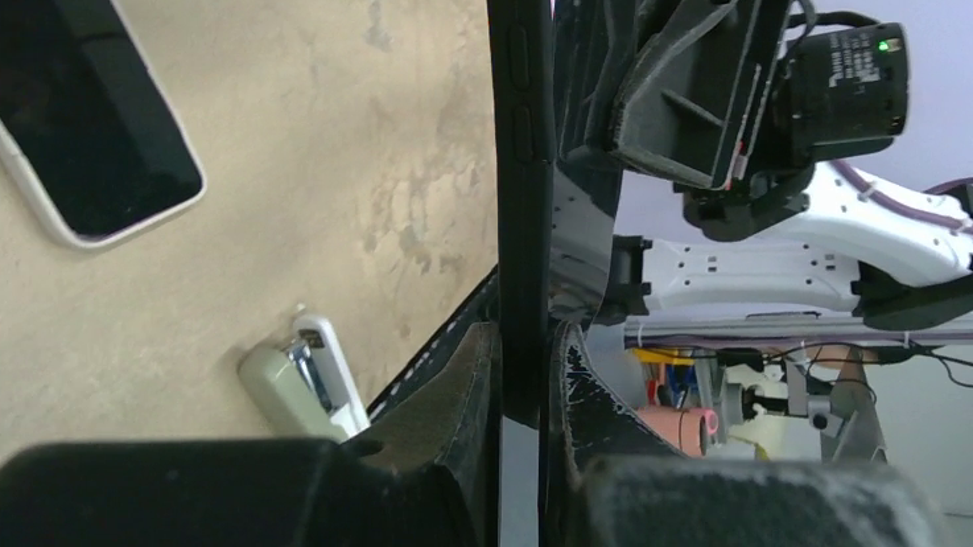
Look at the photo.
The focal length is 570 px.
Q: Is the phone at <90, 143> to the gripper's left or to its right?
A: left
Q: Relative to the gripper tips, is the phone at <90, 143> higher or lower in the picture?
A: higher
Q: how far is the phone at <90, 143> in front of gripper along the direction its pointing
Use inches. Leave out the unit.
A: 4.9
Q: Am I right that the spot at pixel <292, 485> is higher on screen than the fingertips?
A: no
